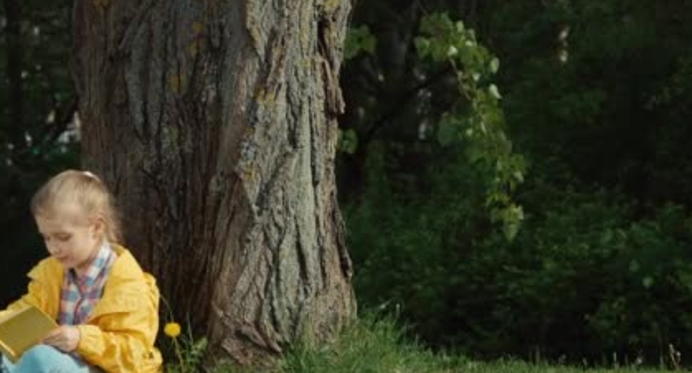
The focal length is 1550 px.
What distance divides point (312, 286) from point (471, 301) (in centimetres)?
535

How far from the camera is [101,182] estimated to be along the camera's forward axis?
6.57 metres

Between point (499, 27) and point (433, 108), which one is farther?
point (433, 108)

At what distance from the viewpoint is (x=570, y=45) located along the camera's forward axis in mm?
13342

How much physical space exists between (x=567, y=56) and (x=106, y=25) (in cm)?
718

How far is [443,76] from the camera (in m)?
20.0

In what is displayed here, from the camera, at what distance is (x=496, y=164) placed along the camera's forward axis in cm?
780

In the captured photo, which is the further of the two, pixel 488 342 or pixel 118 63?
pixel 488 342

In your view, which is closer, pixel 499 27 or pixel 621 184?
pixel 621 184

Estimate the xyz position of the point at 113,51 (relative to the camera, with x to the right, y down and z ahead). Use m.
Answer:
(-1.03, -0.59, 6.80)

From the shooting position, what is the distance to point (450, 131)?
7.85 meters

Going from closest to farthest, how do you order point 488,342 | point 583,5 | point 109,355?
1. point 109,355
2. point 488,342
3. point 583,5

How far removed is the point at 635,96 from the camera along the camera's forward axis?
12512 mm

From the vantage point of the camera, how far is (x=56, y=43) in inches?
807

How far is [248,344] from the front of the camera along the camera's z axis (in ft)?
21.8

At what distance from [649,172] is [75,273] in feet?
23.4

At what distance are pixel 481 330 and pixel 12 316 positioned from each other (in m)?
6.24

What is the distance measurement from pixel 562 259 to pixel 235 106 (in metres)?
5.42

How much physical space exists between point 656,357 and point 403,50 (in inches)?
394

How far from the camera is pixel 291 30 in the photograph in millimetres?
6618

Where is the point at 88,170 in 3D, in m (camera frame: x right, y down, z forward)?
(-1.18, -0.07, 7.02)

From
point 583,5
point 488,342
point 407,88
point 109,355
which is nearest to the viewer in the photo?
point 109,355

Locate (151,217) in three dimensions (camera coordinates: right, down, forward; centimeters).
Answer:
(-86, 13, 679)
